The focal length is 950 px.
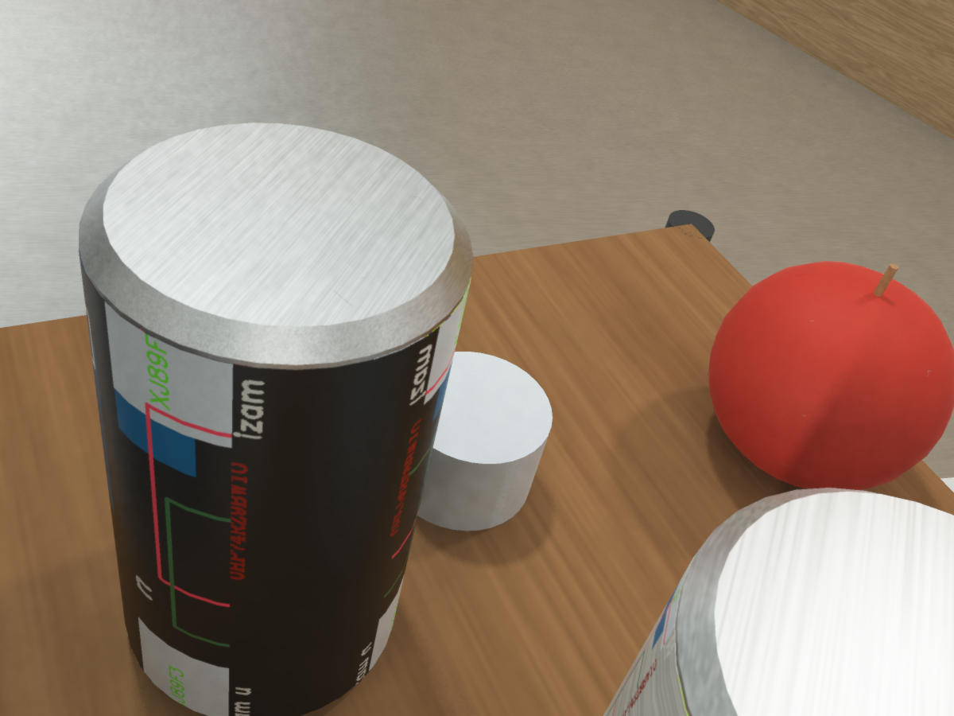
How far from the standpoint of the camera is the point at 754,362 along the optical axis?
278mm

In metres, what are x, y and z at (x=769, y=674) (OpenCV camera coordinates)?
(0.039, 0.042, 0.126)

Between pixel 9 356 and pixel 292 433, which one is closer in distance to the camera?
pixel 292 433

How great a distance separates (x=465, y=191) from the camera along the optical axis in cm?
228.1

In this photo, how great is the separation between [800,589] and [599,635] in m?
0.12

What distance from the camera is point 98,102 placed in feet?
7.46

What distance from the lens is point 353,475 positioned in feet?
0.54

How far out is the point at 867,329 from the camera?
0.27m

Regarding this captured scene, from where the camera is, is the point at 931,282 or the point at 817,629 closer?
the point at 817,629

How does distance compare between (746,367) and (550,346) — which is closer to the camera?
(746,367)

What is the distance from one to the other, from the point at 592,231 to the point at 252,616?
6.966 feet

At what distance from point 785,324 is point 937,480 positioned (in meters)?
0.10

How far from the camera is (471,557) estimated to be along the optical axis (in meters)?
0.27

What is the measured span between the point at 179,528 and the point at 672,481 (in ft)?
0.57

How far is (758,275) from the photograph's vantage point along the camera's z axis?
2.25 metres

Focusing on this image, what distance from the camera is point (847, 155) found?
2.79 meters

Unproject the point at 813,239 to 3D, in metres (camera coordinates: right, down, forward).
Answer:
(0.854, -0.301, 2.413)
